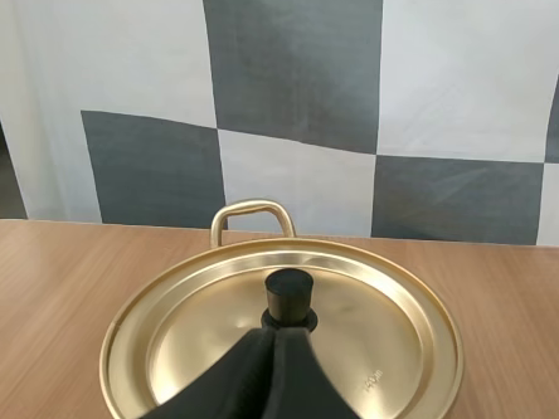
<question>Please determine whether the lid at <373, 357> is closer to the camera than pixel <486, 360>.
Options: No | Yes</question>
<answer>Yes</answer>
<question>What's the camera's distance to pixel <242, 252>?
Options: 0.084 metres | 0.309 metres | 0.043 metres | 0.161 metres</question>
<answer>0.309 metres</answer>
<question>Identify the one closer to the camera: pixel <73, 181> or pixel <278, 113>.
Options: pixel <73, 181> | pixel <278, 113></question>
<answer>pixel <278, 113></answer>
